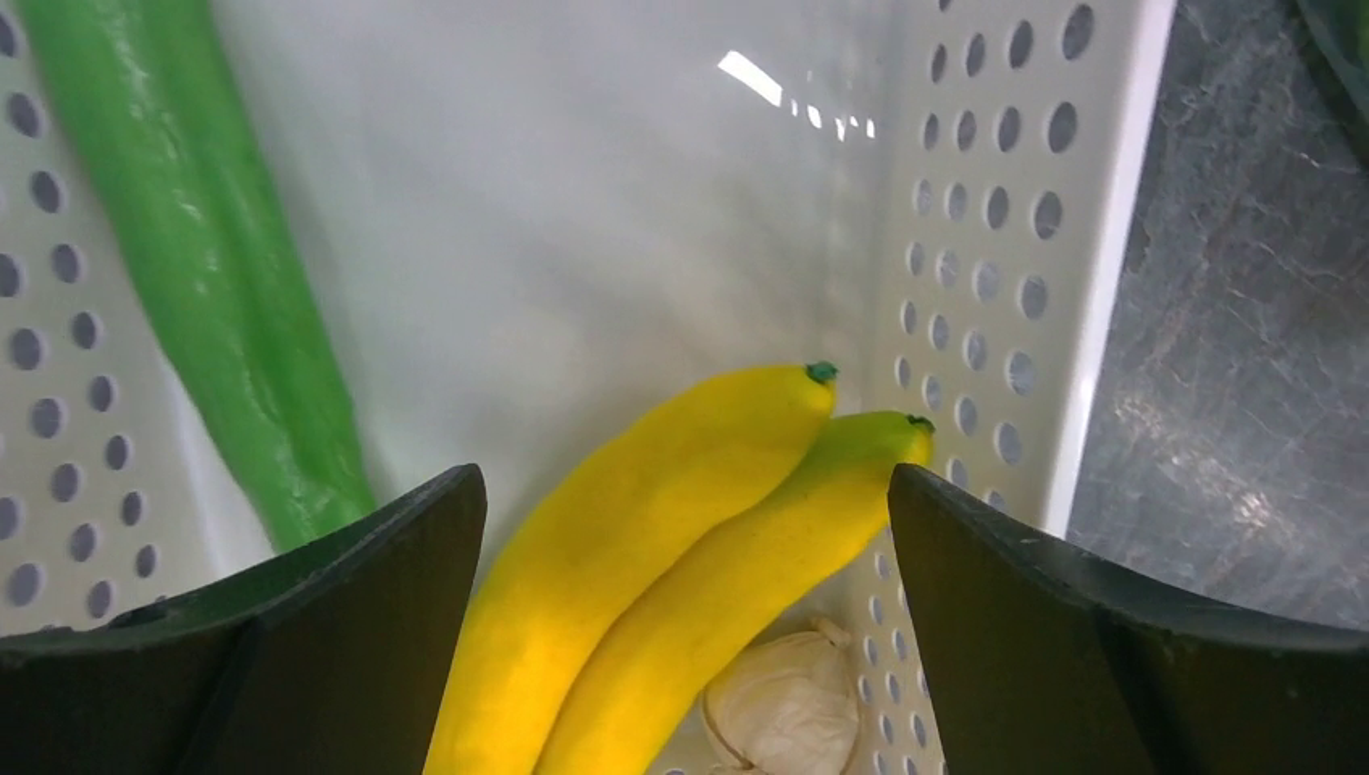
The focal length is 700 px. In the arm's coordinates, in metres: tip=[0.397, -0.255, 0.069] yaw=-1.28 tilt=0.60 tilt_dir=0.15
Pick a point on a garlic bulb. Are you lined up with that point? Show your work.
Garlic bulb: at (782, 717)
Going straight down, the gripper lands at: (683, 463)
Offset right in the picture ≈ 0.028 m
Offset up in the picture ≈ -0.084 m
Picture right, in the arm's axes = (cos(yaw), sin(yaw)) = (cos(-1.28), sin(-1.28)) = (0.287, -0.958)
Picture up, in the arm's axes = (-sin(yaw), cos(yaw)) = (0.958, 0.287)
Move = offset right × picture right + offset up × picture up = 0.028 × (0.287, -0.958) + (-0.084) × (0.958, 0.287) = (-0.072, -0.051) m
New position = tip + move = (0.397, -0.255) + (-0.072, -0.051) = (0.325, -0.306) m
Length of the move = √((-0.072)² + (-0.051)²) = 0.088 m
Lined up (within 0.02 m)? 0.088 ≥ 0.02, so no
